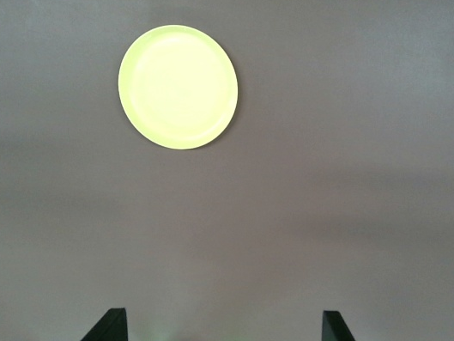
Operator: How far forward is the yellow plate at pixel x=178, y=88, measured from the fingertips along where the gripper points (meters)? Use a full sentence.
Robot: In the pointing direction, the distance still to close between the jaws and the yellow plate at pixel x=178, y=88 is 0.392 m.
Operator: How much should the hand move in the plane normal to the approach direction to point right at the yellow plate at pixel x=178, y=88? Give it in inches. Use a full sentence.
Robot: The sideways and vertical offset from the gripper's axis to the yellow plate at pixel x=178, y=88 is 4.0 in left and 7.5 in up.
